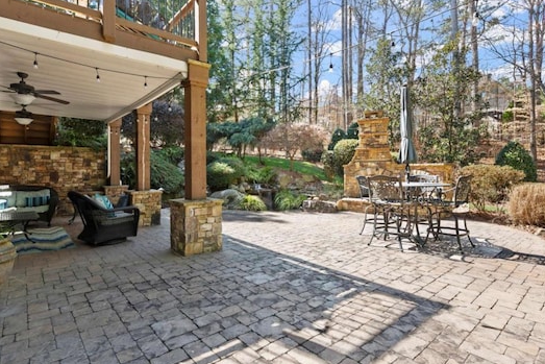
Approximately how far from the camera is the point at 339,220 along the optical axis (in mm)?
6672

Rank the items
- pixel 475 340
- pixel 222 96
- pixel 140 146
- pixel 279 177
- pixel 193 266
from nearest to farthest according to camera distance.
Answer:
pixel 475 340 → pixel 193 266 → pixel 140 146 → pixel 279 177 → pixel 222 96

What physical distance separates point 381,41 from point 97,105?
9.98 meters

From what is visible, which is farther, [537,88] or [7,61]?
[537,88]

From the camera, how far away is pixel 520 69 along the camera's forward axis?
11773 mm

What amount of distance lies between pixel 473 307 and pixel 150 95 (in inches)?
217

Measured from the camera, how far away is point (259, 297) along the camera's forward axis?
2.77 meters

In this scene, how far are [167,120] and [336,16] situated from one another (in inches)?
503

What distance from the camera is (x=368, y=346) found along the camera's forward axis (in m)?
2.03

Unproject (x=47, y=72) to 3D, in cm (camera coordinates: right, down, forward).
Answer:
(-324, -158, 422)

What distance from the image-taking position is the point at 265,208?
854cm

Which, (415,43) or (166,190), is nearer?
(166,190)

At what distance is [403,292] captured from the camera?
2.90 metres

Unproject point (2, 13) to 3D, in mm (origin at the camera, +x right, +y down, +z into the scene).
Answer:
(-2632, -1647, 2830)

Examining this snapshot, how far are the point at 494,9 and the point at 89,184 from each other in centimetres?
1530

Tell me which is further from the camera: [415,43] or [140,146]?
[415,43]

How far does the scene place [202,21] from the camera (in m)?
4.07

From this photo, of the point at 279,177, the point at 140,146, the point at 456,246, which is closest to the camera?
the point at 456,246

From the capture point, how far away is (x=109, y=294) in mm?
2840

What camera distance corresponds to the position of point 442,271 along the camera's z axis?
137 inches

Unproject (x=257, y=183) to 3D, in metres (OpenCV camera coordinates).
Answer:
(-0.52, 0.02, 10.57)

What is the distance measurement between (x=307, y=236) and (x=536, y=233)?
12.7 ft

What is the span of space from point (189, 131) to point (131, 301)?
2.23 m
